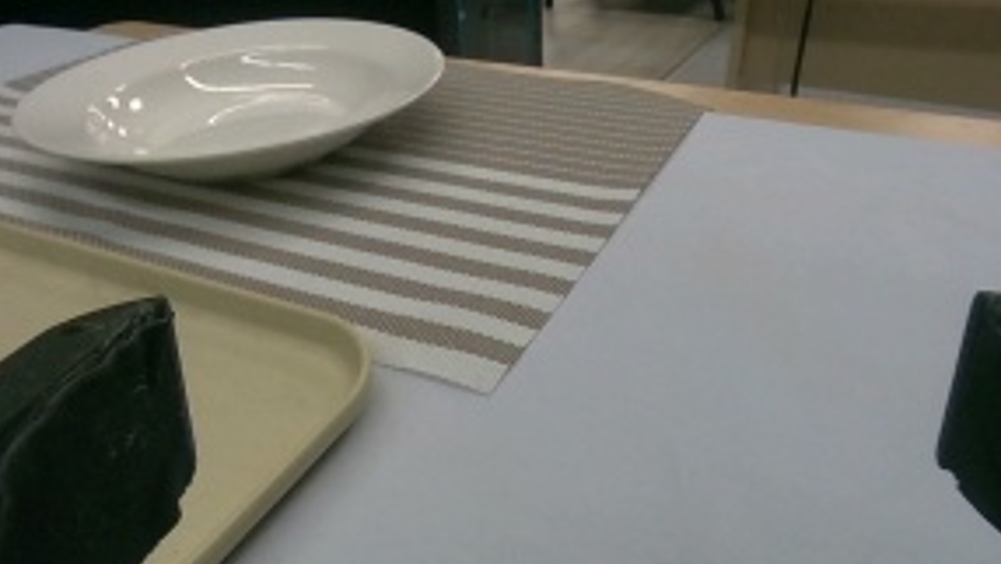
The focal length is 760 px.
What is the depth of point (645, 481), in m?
0.208
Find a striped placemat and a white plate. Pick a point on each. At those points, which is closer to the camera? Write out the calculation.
Striped placemat: pixel (432, 236), depth: about 32.3 cm
White plate: pixel (225, 99), depth: about 44.3 cm
Comparison: 32.3 < 44.3
Closer to the camera: striped placemat
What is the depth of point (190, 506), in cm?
20.4
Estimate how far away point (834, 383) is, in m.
0.236
